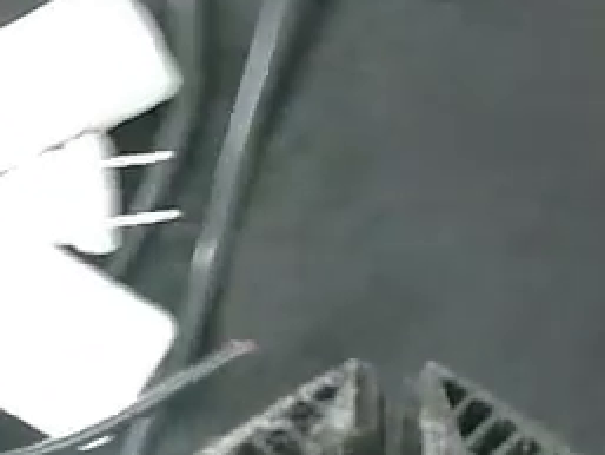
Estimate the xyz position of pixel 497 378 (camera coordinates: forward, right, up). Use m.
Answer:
(0.235, 0.043, -0.034)

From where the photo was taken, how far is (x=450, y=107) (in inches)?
9.52

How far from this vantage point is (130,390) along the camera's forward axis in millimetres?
226

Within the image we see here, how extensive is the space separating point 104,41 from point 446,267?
8.6 centimetres

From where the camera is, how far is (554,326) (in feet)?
0.772

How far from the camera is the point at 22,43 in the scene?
0.734 ft

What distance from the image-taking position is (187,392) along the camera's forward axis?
23.7 cm

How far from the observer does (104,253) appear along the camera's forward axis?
238mm

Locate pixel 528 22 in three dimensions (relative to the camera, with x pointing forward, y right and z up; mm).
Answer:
(243, 52, 47)

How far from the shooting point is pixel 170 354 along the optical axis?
9.29 inches

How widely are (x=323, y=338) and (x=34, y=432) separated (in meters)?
0.064

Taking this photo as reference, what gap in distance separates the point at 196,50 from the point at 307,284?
58 mm

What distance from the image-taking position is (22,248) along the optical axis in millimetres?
226

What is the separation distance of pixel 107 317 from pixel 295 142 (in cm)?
5.6

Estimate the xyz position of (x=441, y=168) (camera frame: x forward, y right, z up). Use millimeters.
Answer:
(240, 31, 13)

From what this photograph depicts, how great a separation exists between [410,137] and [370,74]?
1.7 cm

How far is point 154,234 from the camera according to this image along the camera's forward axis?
0.241 metres

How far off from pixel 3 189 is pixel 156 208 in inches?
1.23
